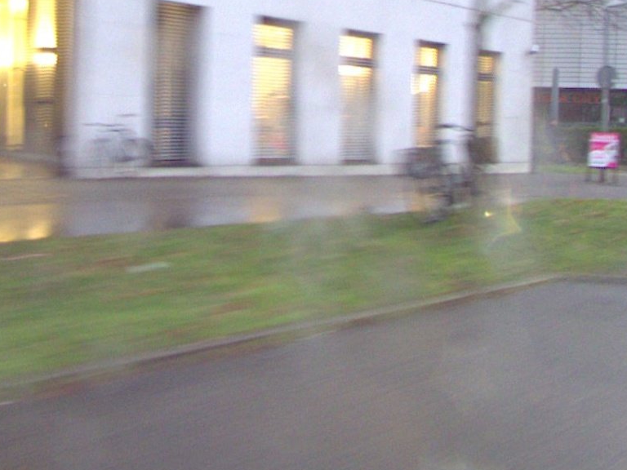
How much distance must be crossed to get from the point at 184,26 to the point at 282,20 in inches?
96.1

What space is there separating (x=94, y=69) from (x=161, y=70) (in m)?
2.00

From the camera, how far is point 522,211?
1148 cm

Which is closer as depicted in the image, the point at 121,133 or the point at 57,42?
the point at 121,133

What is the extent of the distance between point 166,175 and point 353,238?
22.2 ft

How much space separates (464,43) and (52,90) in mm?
10597

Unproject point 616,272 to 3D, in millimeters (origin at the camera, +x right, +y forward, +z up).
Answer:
(2941, 8818, -321)

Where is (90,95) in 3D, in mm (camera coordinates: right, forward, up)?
(-3732, 13089, 2231)

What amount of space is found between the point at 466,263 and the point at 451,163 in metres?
2.26

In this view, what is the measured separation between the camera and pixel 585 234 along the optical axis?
10095 millimetres

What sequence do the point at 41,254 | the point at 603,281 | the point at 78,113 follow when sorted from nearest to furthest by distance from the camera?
the point at 41,254 → the point at 603,281 → the point at 78,113

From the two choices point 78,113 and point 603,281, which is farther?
point 78,113

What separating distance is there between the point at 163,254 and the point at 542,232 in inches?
187

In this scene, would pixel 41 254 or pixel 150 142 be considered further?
pixel 150 142

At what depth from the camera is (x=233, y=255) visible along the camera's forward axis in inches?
281

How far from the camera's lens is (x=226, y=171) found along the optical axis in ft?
51.4

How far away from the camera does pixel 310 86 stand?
1719 centimetres

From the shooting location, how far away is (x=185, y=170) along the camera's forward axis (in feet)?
48.8

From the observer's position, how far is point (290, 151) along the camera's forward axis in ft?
56.8

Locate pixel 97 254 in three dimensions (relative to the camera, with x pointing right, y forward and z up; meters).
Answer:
(-1.77, 6.53, -0.17)

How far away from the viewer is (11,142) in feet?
60.7

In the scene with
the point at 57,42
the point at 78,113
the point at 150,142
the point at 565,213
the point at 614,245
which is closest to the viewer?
the point at 614,245

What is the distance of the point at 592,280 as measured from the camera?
27.2ft
